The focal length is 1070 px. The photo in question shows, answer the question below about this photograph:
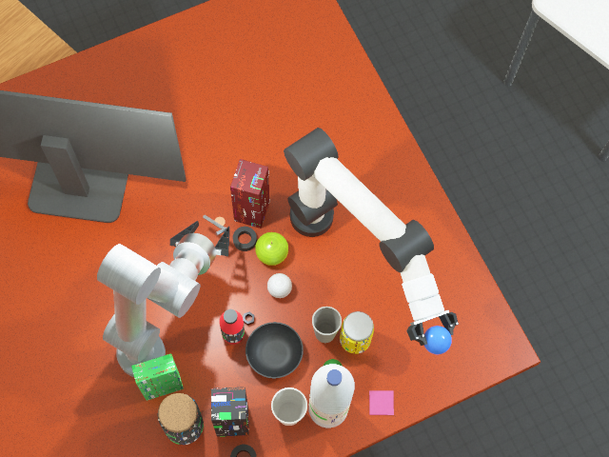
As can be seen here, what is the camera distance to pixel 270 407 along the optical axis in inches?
93.66

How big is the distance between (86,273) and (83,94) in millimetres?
466

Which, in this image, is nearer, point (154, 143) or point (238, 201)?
point (154, 143)

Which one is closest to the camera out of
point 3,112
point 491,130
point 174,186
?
point 3,112

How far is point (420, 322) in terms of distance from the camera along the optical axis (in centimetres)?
221.2

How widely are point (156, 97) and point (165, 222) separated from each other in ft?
1.09

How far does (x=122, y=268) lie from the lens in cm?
197.7

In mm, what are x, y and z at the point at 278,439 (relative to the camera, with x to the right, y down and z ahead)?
(-57, 463, 2354)

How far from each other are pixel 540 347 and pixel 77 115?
1581mm

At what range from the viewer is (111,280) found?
1985 mm

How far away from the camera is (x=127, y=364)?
237.2cm

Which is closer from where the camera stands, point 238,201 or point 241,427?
point 241,427

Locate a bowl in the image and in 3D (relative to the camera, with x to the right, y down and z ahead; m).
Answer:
[274,349], at (-0.068, 0.274, 2.421)

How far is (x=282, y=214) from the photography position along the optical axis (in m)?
2.54

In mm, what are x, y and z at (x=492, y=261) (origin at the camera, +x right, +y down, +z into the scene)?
(561, 98, 3200)

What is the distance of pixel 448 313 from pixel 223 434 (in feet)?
1.83

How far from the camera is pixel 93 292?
2.46 meters

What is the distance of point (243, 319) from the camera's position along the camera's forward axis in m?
2.35
